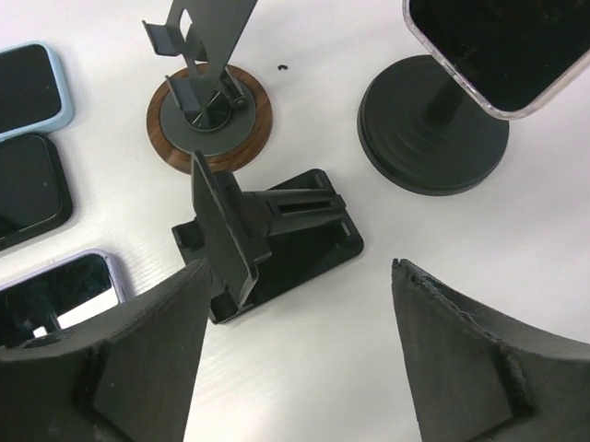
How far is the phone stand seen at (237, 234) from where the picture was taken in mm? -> 179
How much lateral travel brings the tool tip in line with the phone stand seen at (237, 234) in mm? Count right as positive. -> -29
